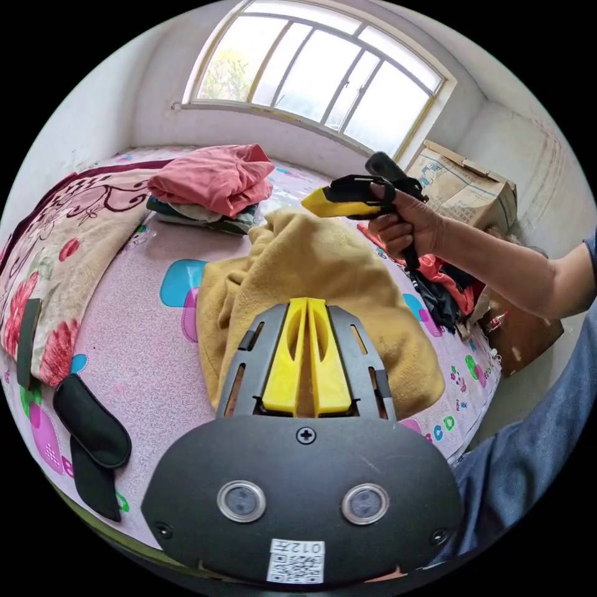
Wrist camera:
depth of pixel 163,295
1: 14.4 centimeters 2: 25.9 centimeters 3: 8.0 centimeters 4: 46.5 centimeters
2

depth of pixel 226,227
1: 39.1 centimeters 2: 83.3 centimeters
1

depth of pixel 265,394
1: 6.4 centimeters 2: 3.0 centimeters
1

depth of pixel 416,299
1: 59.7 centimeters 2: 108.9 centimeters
1

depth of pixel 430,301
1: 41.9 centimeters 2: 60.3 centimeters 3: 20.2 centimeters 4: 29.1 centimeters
2

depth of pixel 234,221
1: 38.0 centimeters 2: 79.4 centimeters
1

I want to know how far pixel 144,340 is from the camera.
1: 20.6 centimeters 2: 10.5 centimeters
1

